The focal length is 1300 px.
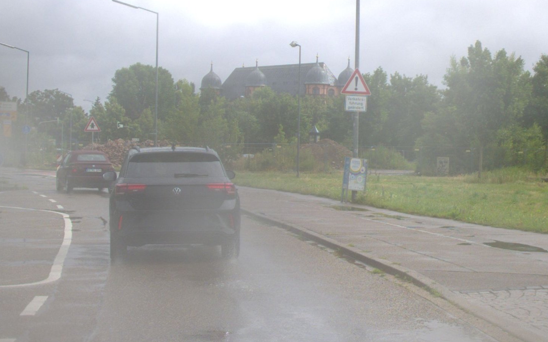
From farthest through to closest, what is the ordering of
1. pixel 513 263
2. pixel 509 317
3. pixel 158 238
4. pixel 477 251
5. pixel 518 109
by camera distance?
pixel 518 109
pixel 477 251
pixel 158 238
pixel 513 263
pixel 509 317

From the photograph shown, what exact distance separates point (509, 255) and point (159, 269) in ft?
15.1

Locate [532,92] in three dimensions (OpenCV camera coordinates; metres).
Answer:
(12.77, -3.85, 64.21)

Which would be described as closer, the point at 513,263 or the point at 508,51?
the point at 513,263

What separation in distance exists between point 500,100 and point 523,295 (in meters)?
51.1

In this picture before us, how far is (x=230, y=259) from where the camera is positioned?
17194 mm

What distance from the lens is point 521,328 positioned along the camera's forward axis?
11.0 meters

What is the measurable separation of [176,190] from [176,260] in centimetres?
90

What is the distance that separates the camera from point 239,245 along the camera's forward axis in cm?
1672

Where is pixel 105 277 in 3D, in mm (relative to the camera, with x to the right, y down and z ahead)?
(-2142, 1352, 16556)

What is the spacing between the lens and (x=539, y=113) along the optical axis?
73.6m

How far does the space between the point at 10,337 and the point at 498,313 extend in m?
4.47

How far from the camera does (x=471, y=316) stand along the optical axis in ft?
39.0

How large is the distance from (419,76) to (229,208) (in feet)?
64.6

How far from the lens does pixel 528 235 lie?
2134cm

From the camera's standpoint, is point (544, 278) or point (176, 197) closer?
point (544, 278)

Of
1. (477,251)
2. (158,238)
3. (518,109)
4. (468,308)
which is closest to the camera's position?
(468,308)

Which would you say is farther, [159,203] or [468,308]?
[159,203]

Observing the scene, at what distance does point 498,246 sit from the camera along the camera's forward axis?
1849 centimetres

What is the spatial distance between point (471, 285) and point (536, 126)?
2428 inches

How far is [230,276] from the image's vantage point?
16.6 metres

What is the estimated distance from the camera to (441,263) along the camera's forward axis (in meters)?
15.9

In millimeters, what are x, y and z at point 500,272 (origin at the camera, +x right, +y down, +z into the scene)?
(2523, 1132, 14497)
